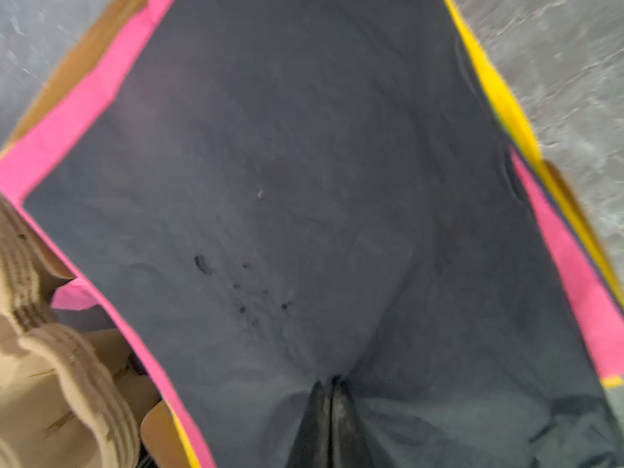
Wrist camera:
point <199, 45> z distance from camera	115 millimeters
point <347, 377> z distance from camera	128 millimeters
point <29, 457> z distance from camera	202 millimeters
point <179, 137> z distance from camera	121 millimeters
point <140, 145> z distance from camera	124 millimeters
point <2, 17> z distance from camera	227 millimeters
